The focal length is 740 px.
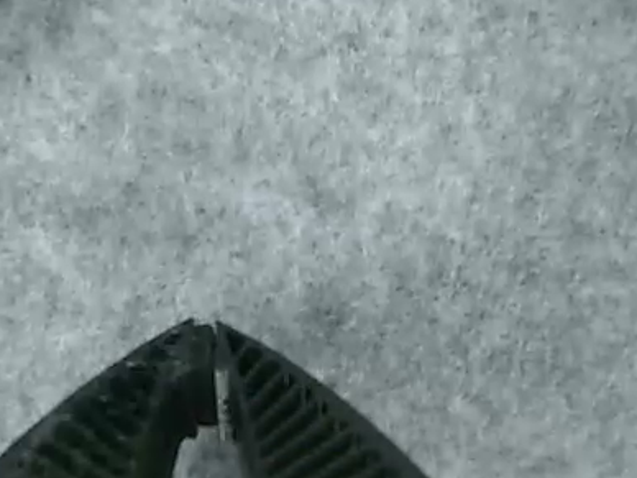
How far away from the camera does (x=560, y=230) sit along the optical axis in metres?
0.150

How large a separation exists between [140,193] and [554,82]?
0.082 m

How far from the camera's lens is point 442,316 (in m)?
0.144

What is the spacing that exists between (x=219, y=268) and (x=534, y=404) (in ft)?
0.216

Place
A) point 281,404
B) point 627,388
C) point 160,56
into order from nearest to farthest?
1. point 281,404
2. point 160,56
3. point 627,388

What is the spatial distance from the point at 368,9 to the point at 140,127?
0.048 meters

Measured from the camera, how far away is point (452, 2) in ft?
0.478

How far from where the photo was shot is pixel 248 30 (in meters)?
0.136

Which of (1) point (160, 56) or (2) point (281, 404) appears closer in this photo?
(2) point (281, 404)

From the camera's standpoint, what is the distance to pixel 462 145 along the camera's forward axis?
0.146 metres

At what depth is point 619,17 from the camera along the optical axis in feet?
0.505

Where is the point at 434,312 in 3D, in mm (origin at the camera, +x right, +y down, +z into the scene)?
(22, 14, 143)

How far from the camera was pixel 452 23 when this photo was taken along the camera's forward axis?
5.74 inches

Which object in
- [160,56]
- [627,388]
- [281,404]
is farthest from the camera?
[627,388]

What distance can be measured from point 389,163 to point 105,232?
0.177 feet

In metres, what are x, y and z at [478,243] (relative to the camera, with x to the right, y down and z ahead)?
(0.030, 0.001, 0.146)

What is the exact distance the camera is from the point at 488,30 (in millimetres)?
147

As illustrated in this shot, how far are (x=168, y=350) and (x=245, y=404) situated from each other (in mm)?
17

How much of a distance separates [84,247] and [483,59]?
0.270 ft

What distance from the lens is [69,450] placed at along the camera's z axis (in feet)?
0.313

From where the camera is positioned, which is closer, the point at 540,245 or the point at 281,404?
the point at 281,404

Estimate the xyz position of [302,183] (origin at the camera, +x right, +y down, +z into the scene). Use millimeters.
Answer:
(-3, -10, 138)
